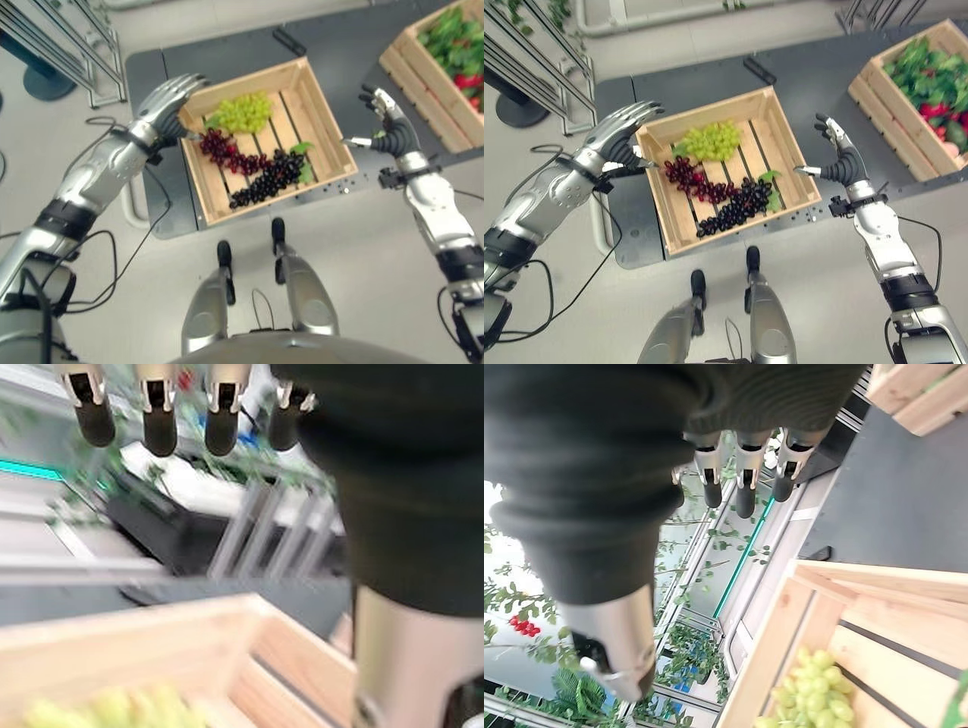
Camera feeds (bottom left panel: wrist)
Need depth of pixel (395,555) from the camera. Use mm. 72 mm
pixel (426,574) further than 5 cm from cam yes
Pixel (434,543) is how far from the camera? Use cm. 6.8 cm
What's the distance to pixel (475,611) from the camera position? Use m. 0.070 m
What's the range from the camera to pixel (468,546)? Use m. 0.066 m
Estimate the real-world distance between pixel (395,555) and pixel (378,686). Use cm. 3.0 cm
